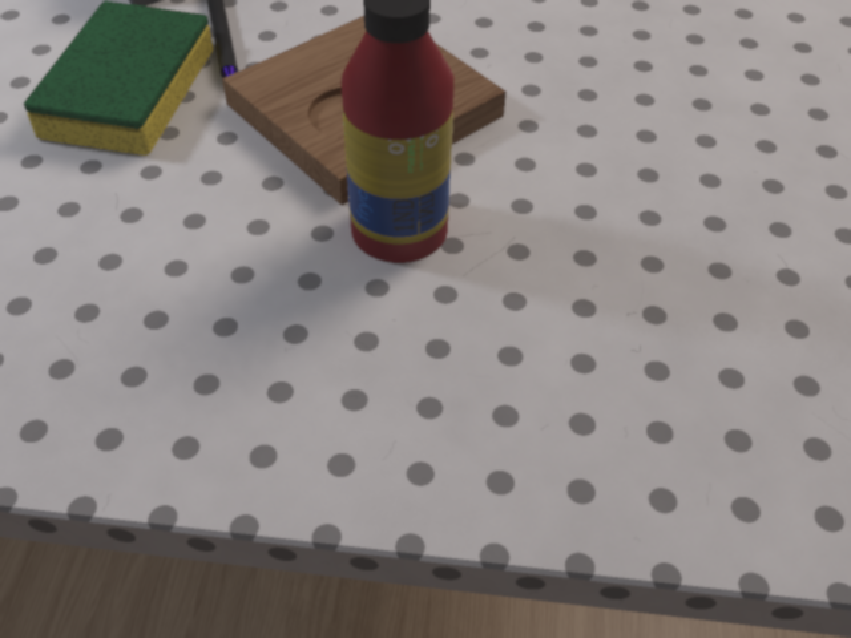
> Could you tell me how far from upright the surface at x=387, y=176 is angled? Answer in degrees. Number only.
0
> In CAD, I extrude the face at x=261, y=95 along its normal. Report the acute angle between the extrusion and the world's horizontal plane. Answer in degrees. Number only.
90
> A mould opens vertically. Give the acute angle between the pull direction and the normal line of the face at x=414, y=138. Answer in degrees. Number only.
89
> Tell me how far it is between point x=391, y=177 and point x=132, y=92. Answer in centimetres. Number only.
19.5
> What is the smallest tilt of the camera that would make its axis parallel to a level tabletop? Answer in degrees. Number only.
50
